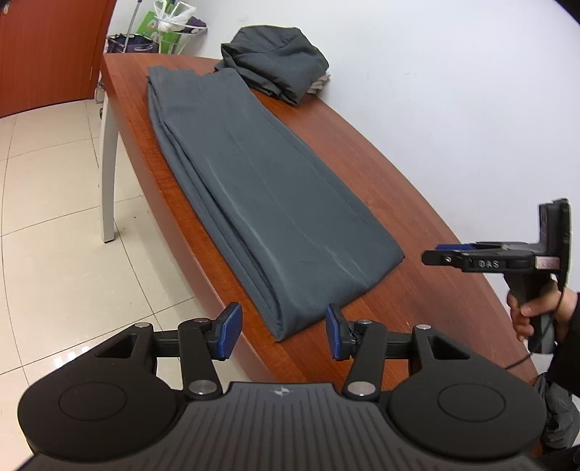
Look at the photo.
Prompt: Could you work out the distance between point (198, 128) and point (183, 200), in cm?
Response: Around 15.4 cm, point to point.

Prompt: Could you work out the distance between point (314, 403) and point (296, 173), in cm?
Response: Around 38.6 cm, point to point.

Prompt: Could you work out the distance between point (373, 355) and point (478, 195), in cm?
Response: Around 72.6 cm, point to point.

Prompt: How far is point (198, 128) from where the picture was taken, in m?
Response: Looks like 0.374 m.

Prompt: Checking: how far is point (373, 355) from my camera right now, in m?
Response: The camera is 0.076 m from point (373, 355).

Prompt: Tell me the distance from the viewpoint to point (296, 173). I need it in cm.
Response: About 41.1 cm.

